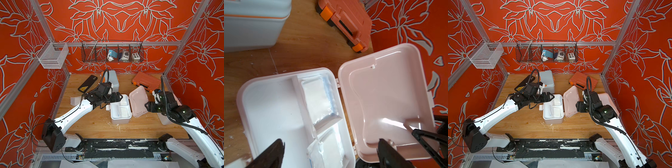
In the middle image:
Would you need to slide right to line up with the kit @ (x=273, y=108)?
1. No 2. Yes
1.
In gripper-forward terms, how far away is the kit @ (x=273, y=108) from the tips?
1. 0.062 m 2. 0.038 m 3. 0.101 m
1.
